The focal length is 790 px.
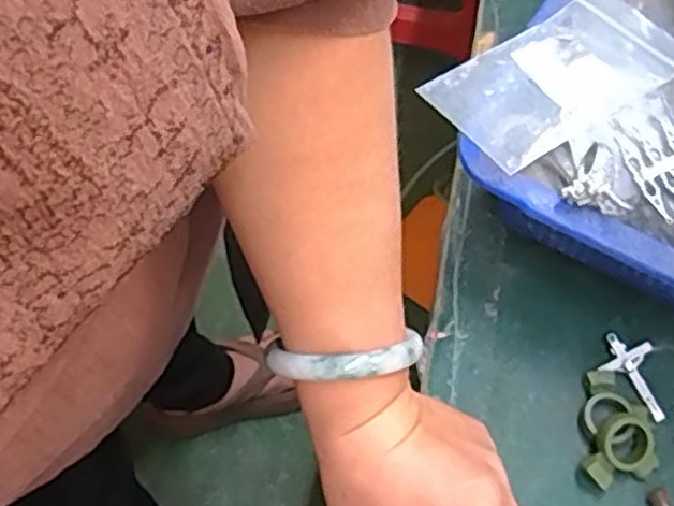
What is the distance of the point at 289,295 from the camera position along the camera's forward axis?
31.3 cm

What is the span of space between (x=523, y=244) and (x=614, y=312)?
0.208ft

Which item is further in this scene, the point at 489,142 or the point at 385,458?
the point at 489,142

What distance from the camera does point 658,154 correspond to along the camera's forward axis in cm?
36.7

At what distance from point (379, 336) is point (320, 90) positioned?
108mm

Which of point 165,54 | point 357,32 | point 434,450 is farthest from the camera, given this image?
point 434,450

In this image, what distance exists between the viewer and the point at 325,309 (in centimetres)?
31.1

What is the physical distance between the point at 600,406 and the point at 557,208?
11.2 cm

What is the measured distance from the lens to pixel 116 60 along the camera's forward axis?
16.0 cm

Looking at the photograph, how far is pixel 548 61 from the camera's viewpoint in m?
0.406

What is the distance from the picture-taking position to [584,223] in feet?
1.190

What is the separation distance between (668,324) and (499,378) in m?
0.100

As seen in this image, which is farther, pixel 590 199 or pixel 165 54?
pixel 590 199

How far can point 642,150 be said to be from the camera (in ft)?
1.217

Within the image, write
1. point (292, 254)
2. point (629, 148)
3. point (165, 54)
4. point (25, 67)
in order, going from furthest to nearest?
1. point (629, 148)
2. point (292, 254)
3. point (165, 54)
4. point (25, 67)

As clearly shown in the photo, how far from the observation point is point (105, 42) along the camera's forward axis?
15.6 centimetres

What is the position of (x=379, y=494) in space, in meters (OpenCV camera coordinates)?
(0.018, 0.098, 0.327)

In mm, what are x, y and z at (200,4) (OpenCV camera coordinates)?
(-31, -56, 177)

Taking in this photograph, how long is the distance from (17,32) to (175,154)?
5.1 centimetres

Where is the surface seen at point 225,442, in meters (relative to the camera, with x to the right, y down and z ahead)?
(-0.153, 0.262, 1.127)

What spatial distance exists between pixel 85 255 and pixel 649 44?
324mm

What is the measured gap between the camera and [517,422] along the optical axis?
406mm
